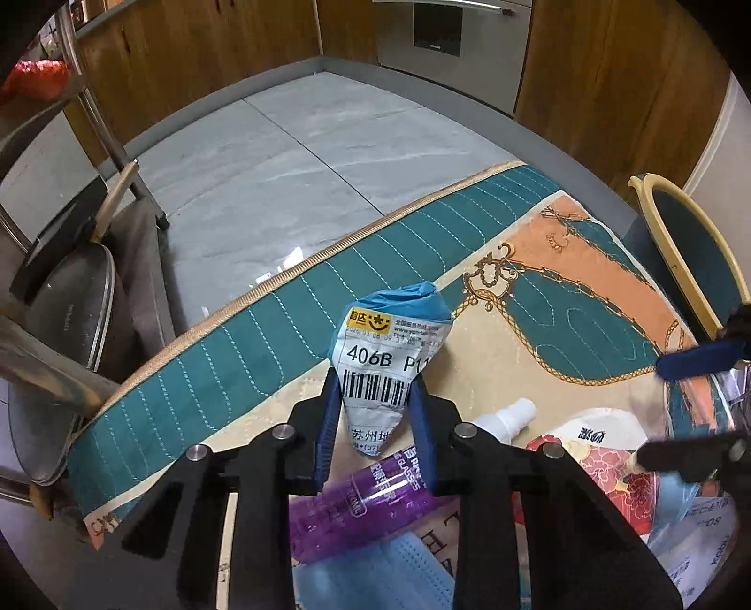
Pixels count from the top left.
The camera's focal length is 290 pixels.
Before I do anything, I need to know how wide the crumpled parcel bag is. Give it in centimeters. 3.6 centimetres
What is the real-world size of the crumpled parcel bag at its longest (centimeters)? 6.1 centimetres
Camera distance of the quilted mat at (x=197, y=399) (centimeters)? 13.7 centimetres
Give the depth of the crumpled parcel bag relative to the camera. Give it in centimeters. 10.9 centimetres
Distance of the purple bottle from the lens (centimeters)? 9.3 centimetres
